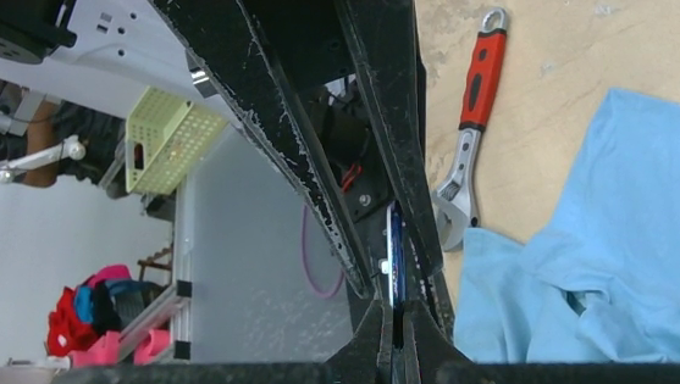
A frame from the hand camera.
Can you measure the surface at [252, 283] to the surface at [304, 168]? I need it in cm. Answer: Looks like 68.2 cm.
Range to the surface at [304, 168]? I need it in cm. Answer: Roughly 14.2 cm.
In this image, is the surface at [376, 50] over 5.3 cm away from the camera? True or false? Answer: true
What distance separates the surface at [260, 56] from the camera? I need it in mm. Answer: 131 mm from the camera.
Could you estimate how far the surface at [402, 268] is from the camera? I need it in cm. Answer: 13.7 cm, roughly.
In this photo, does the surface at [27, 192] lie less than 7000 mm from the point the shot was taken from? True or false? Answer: true
